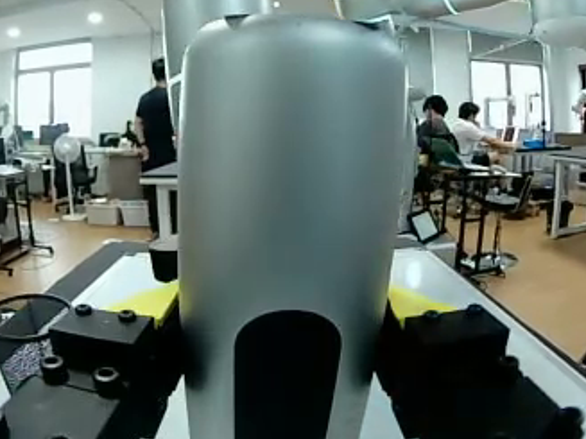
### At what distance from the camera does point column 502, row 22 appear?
about 14.4ft

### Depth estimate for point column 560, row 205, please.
about 9.0ft

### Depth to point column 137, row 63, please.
about 16.1ft

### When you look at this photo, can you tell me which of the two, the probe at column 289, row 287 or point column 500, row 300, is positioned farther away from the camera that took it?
point column 500, row 300

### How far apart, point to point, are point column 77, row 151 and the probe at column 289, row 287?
about 15.1ft

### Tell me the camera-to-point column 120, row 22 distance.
about 14.1ft

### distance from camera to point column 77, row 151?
about 12.7ft

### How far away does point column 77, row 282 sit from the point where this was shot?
about 1.8ft

